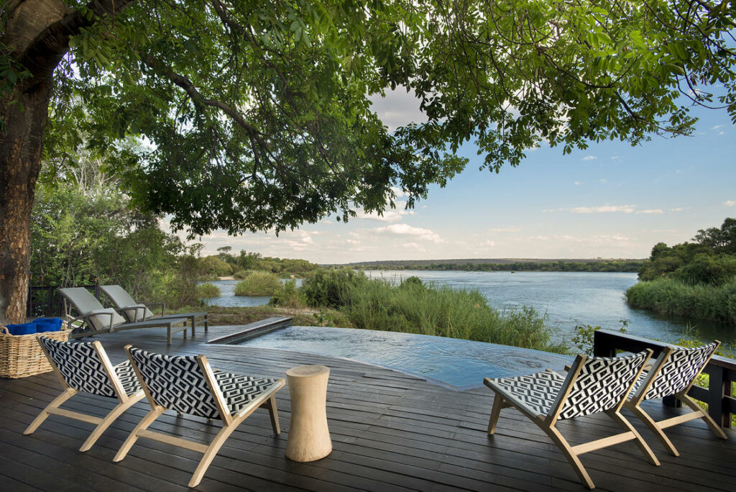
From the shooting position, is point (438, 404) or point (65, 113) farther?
point (65, 113)

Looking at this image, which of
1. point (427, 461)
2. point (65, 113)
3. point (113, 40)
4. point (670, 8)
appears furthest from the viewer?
point (65, 113)

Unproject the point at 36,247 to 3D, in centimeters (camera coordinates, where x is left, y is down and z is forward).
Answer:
(777, 4, 916)

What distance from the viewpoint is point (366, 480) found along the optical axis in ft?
6.68

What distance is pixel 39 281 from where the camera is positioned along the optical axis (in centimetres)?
923

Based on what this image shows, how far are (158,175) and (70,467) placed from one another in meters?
6.07

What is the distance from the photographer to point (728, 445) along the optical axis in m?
2.39

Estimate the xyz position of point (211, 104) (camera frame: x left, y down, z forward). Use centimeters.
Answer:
(269, -243, 673)

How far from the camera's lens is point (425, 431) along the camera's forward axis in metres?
2.63

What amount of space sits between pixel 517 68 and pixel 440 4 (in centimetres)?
97

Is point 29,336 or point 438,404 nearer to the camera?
point 438,404

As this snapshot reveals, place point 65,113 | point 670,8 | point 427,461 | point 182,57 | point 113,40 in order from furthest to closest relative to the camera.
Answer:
point 65,113 > point 182,57 > point 113,40 > point 670,8 > point 427,461

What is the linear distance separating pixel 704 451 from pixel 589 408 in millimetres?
859

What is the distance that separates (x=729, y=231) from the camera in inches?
534

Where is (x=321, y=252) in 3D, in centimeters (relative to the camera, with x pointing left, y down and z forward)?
(176, 23, 1489)

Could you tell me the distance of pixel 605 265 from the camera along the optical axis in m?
16.2

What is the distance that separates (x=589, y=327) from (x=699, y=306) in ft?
20.5

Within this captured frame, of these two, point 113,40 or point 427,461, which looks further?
point 113,40

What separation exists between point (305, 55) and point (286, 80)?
3.36 feet

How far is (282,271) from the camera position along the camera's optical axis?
13820 mm

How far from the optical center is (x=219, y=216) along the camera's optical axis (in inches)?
293

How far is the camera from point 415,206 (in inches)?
254

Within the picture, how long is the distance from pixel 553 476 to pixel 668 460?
2.40ft
